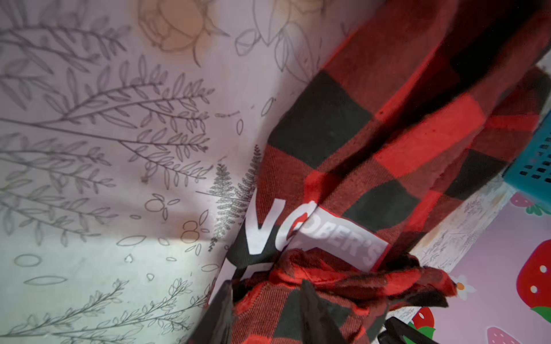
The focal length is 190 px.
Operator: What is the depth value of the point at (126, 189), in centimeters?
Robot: 7.5
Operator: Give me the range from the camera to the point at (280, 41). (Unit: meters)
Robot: 0.078
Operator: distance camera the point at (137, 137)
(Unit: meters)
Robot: 0.069
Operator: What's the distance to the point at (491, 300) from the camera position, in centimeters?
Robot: 49.8
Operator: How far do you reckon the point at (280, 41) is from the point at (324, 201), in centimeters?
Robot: 7.7
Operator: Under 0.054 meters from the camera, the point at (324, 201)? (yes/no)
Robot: no
